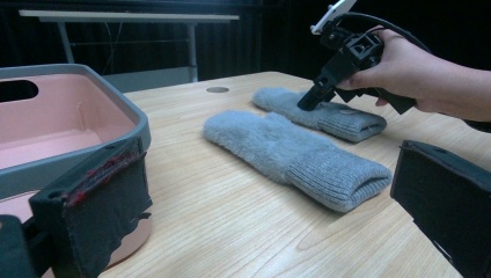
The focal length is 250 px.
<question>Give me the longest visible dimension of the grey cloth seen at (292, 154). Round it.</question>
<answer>8 inches</answer>
